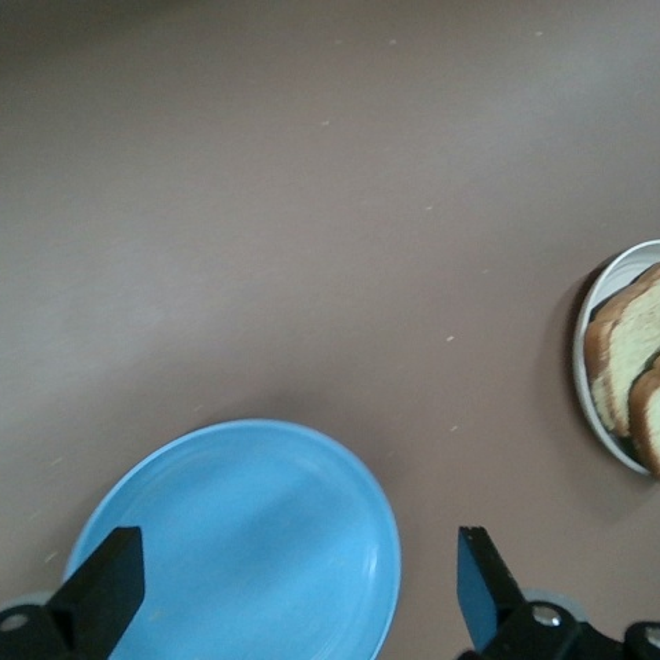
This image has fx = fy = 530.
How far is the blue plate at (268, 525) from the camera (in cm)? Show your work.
True span ≈ 19.2 cm
Opposite edges: (79, 540), (398, 540)
Apparent span = 398 − 79 = 319 px
Distance = focal length × true span ÷ apparent span = 530 × 19.2 ÷ 319 = 31.9 cm
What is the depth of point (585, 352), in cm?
40.8
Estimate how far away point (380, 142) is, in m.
0.39
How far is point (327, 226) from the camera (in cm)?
36.9
